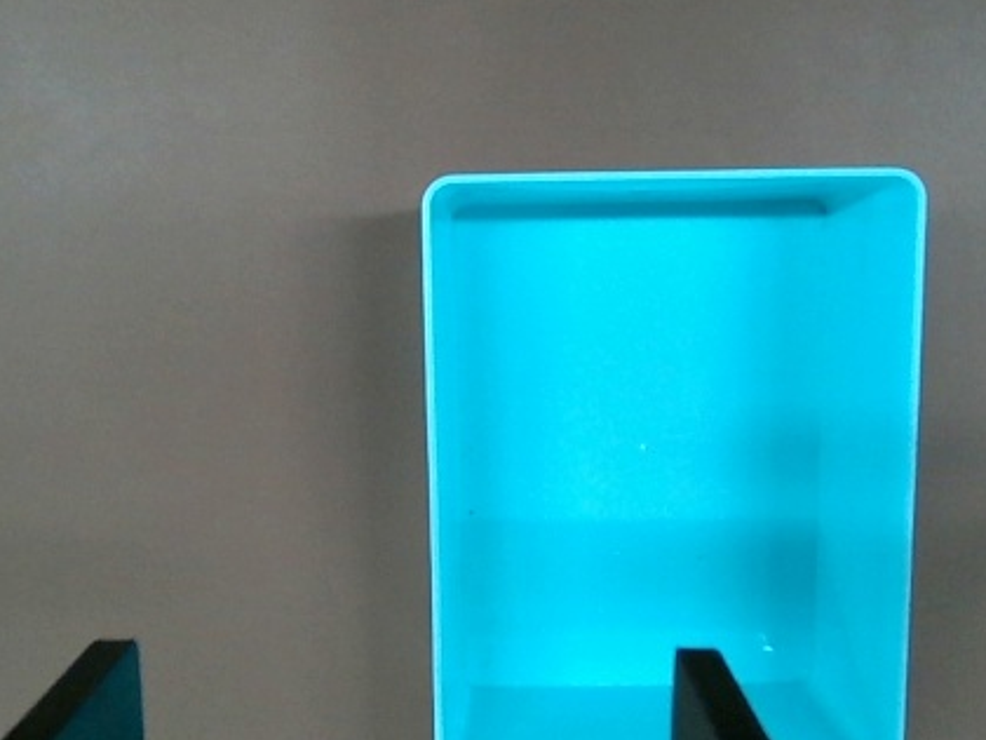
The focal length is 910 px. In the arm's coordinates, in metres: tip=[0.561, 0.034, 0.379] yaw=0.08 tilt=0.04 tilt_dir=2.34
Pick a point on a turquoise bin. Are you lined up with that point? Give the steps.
Turquoise bin: pixel (674, 353)
Where the gripper would land: (467, 380)
Offset right in the picture ≈ 0.124 m
Offset up in the picture ≈ 0.014 m
Picture right, in the arm's axes = (cos(yaw), sin(yaw)) = (cos(0.08), sin(0.08)) = (0.997, 0.080)
Picture up, in the arm's axes = (-sin(yaw), cos(yaw)) = (-0.080, 0.997)
Move = offset right · picture right + offset up · picture up = 0.124 · (0.997, 0.080) + 0.014 · (-0.080, 0.997) = (0.123, 0.024) m
Goal = tip + move = (0.561, 0.034) + (0.123, 0.024) = (0.684, 0.058) m
Distance to move = √(0.123² + 0.024²) = 0.125 m
Lined up (within 0.02 m)? 0.125 ≥ 0.02, so no
